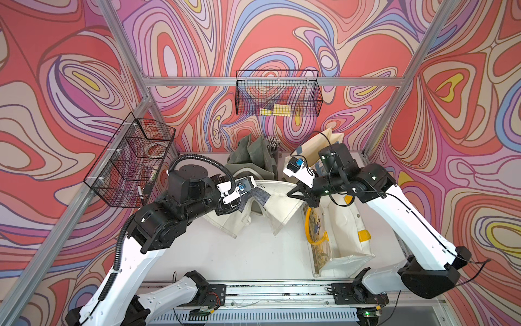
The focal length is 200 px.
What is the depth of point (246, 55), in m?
0.856
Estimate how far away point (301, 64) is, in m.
0.889
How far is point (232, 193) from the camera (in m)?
0.451
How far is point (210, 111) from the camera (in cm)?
105.7
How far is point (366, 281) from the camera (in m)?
0.630
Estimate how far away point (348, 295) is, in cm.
74.4
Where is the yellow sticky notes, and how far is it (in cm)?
(280, 109), 93.7 cm
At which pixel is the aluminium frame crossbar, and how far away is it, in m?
(239, 82), 0.896 m
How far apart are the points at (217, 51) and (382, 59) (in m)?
0.711
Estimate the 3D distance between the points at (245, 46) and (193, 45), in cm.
21.8
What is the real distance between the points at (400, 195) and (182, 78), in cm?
95.8
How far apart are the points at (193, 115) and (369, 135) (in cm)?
102.0
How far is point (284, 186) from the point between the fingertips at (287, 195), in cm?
3.4
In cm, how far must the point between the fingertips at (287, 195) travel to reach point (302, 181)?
10.6
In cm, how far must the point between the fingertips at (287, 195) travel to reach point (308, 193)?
10.8
